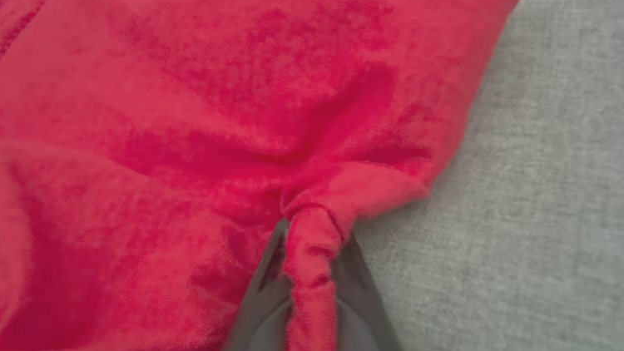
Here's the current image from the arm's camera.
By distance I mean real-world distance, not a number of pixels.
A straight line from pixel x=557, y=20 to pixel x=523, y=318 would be 8.0cm long.
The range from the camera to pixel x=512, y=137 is 9.2cm.
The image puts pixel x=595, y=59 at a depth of 9.8cm.
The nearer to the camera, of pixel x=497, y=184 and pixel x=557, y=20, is pixel x=497, y=184.
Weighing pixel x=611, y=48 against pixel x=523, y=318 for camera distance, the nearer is pixel x=523, y=318.
